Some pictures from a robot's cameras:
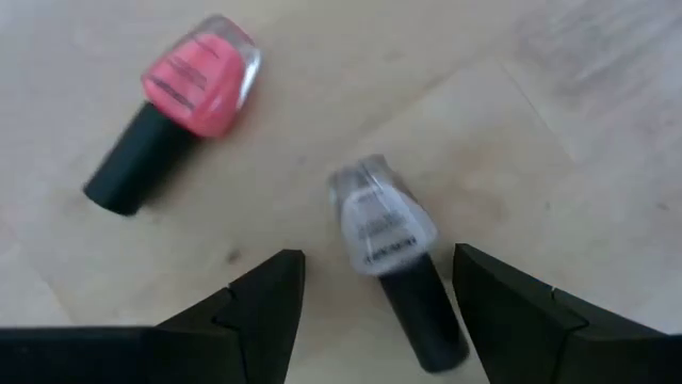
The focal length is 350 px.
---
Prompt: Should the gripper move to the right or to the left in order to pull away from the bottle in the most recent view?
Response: Right

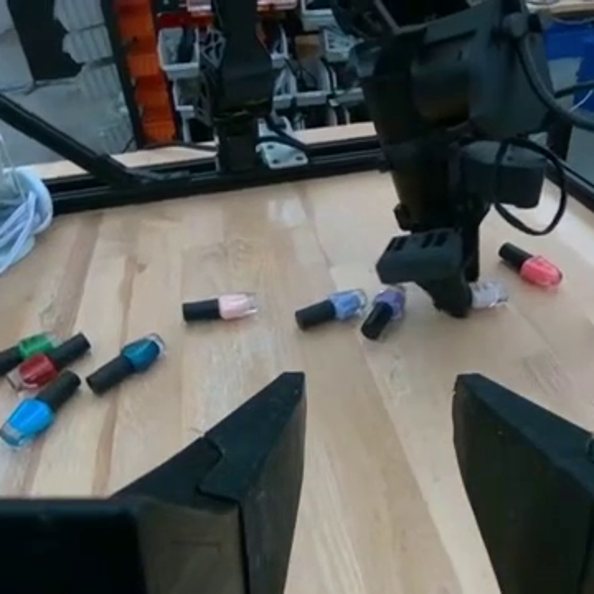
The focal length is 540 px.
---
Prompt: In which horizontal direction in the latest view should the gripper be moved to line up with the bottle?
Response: Right

